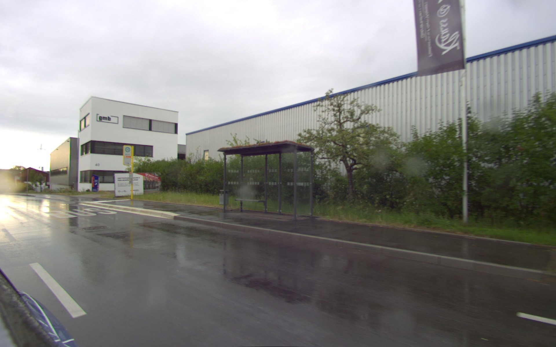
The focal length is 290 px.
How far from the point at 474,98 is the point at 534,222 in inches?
226

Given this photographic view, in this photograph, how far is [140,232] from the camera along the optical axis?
23013mm

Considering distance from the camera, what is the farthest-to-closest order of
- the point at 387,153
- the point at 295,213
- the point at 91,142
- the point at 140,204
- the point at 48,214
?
the point at 91,142, the point at 140,204, the point at 48,214, the point at 295,213, the point at 387,153

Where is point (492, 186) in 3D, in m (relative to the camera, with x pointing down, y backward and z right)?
(0.39, -8.53, 6.45)

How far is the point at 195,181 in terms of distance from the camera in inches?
796

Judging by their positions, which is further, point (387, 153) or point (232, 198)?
point (232, 198)

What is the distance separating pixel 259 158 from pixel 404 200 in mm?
7017

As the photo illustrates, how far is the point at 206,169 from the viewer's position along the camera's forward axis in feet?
66.8

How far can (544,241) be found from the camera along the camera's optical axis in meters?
5.61

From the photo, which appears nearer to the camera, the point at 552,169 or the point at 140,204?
the point at 552,169

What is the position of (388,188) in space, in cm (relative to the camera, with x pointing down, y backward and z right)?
(55, -1057, 422)

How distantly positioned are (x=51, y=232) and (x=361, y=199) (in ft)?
36.0

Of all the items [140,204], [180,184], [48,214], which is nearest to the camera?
[48,214]

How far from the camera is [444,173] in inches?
308

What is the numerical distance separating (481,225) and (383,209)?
3669 millimetres

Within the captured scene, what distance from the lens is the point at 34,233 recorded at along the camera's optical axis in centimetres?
825

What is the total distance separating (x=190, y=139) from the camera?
1139 inches

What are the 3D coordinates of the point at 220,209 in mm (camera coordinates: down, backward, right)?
(1653, -13129, -2419)

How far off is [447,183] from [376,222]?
2494 millimetres

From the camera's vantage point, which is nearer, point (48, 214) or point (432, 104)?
point (432, 104)

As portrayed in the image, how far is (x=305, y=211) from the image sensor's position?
11.2 meters

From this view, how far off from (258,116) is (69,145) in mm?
40487

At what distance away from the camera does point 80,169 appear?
41.7 meters
